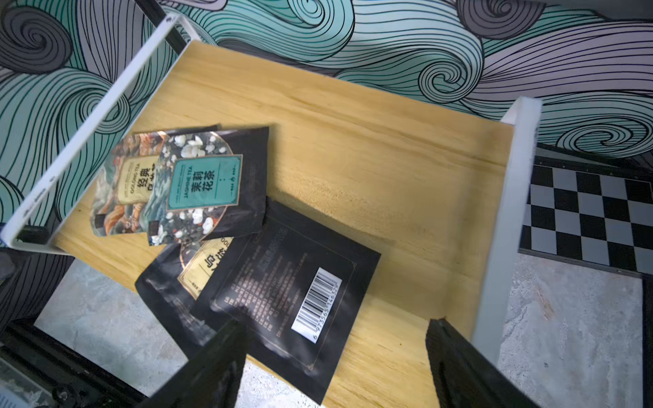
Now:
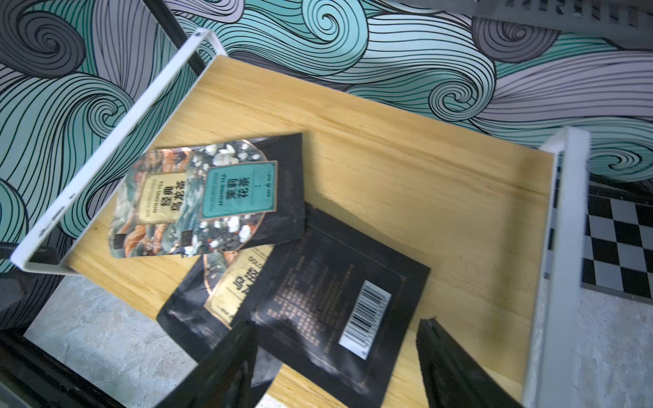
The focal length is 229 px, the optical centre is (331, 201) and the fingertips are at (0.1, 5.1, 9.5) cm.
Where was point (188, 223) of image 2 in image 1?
[155, 213]
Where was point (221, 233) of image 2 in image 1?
[185, 224]
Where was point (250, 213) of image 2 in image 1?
[213, 206]
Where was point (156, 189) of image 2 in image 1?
[134, 171]
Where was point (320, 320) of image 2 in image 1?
[273, 306]
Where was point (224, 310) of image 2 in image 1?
[194, 285]
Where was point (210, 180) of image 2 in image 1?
[177, 172]
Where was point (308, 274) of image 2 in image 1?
[263, 263]
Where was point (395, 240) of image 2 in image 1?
[350, 226]
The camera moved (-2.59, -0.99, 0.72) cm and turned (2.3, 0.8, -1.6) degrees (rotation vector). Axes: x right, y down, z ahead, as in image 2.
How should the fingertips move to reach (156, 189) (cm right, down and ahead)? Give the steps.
Same point in image 1: (134, 171)
Lens distortion: small
With the camera's turn undone = (134, 171) rotated by (-2.3, -0.8, 1.6) degrees = (130, 174)
Parallax in x = 130 − 156 = -26 px
Pixels from centre = 130 − 331 = -201 px
Depth = (focal length × move right − pixels from centre × move ahead) / parallax = (229 × (-2.59) − (-201) × 0.72) / (-26) = (-593.11 − (-144.72)) / (-26) = -448.39 / (-26) = 17.2 cm
Right of the camera = (x − centre x) × depth / focal length = (156 − 331) × 17.2 / 229 = -13.1 cm
Down from the camera = (y − centre y) × depth / focal length = (189 − 201) × 17.2 / 229 = -0.9 cm
From the fingertips = (right, down, depth) − fingertips = (-13.1, -0.9, 17.2) − (0.1, 5.1, 9.5) = (-13.2, -6.0, 7.7) cm
Between the fingers? no
